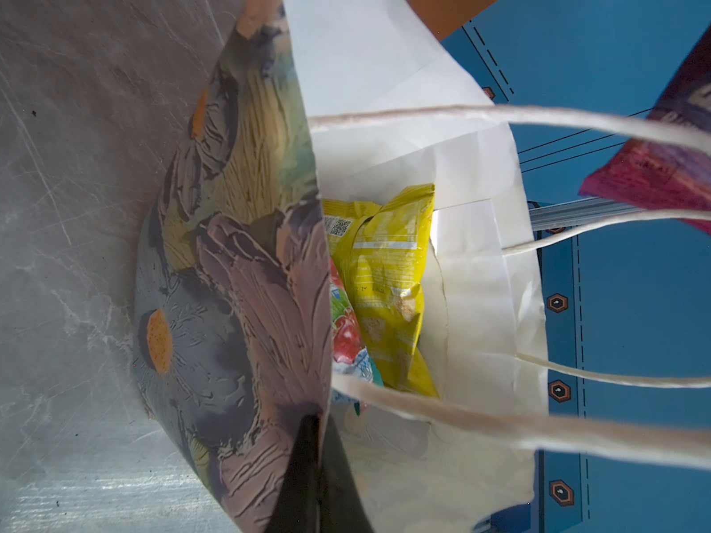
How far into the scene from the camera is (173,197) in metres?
0.123

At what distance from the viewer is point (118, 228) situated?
0.241 metres

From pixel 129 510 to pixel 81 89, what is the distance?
13.45 inches

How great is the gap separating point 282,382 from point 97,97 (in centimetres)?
30.5

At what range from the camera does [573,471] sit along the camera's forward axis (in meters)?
0.758

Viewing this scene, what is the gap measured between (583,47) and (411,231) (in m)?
0.483

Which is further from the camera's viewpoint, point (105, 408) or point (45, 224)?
point (105, 408)

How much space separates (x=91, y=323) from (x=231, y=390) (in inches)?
8.15

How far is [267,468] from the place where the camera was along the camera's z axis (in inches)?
3.98

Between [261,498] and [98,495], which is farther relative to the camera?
[98,495]

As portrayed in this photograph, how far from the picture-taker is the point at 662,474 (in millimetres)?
685

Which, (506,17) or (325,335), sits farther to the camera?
(506,17)

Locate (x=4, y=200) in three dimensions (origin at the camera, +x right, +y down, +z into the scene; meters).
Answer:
(-0.261, -0.046, 0.190)

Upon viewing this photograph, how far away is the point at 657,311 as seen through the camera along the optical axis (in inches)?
29.66

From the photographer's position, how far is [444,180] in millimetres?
213

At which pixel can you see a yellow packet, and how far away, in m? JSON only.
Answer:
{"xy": [386, 277], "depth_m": 0.201}

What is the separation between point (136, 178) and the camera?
25.3 centimetres

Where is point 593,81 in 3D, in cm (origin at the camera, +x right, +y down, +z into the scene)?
(36.9, -27.3, 51.5)
